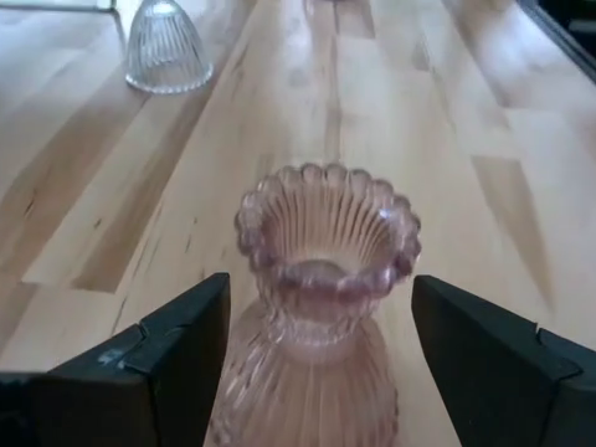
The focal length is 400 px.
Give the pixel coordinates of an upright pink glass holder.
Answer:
(325,309)

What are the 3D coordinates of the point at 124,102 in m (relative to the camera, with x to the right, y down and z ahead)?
(-0.142, -0.099, 0.323)

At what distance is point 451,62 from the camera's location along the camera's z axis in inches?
17.45

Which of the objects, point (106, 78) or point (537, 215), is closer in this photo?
point (537, 215)

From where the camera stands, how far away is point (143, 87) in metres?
0.341

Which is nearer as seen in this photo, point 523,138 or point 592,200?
point 592,200

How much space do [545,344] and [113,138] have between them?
28.9 cm

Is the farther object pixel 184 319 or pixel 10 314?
pixel 10 314

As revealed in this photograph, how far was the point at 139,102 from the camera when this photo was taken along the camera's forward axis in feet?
1.062

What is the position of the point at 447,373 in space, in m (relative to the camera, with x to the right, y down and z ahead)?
(0.031, 0.031, 0.084)

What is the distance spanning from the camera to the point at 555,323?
0.670ft

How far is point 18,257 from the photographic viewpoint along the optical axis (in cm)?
20.0

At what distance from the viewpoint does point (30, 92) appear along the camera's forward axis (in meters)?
0.321

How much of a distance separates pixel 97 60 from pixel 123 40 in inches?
2.15

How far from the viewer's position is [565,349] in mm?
65

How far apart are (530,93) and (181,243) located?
0.372 metres

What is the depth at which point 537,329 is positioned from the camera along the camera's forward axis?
7.3 centimetres
